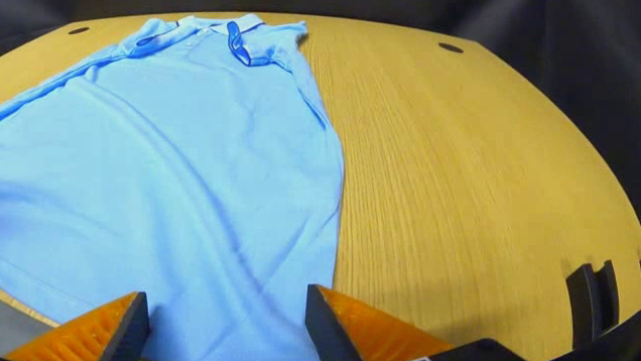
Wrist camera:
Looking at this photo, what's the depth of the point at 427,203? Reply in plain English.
Roughly 0.229 metres.
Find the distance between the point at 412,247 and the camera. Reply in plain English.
I'd estimate 0.196 metres.
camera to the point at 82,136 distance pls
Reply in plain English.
Somewhere near 0.224 metres.
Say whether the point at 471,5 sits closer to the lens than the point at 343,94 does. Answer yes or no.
no
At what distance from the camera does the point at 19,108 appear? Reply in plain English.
About 0.245 metres from the camera.
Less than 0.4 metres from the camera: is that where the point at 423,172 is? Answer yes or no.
yes
